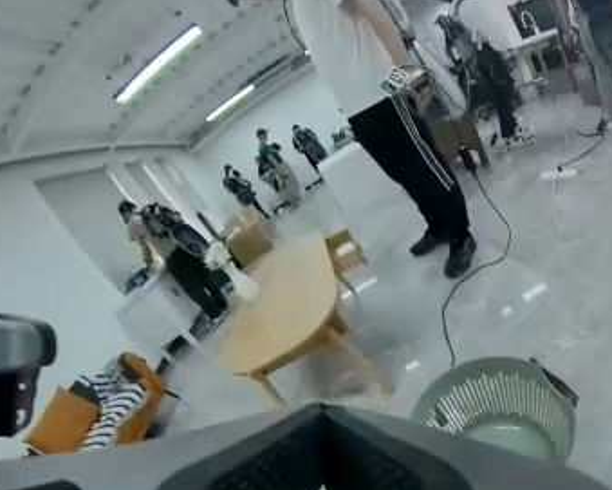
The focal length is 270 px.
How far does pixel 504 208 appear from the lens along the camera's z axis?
1417 mm

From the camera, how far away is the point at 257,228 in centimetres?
396.4

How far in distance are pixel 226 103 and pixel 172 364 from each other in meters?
4.638

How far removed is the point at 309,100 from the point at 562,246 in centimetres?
505.5

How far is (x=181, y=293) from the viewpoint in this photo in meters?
2.871

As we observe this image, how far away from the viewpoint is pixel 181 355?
8.806ft

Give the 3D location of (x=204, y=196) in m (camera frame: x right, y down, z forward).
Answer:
(-2.057, -1.008, 5.472)

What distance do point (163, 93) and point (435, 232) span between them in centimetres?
395.8

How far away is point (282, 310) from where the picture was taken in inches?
39.97

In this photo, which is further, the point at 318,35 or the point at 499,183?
the point at 499,183

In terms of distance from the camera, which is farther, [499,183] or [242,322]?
[499,183]

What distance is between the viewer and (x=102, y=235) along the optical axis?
3029 millimetres

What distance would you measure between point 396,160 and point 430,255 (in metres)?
0.642

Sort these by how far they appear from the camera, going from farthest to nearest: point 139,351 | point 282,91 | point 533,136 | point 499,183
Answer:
1. point 282,91
2. point 139,351
3. point 533,136
4. point 499,183

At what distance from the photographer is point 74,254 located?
2.415 m

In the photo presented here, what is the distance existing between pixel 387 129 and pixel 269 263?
38.69 inches

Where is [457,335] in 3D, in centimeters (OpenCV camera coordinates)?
(60.4, 35.4, 95.6)

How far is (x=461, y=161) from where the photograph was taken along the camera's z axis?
243.4 cm

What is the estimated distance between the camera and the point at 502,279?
40.41 inches

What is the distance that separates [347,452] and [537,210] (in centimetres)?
170.5

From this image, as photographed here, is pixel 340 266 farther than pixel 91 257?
No

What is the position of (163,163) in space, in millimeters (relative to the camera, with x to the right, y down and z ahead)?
(-2825, -1638, 5127)

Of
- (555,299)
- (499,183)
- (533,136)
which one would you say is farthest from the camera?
(533,136)
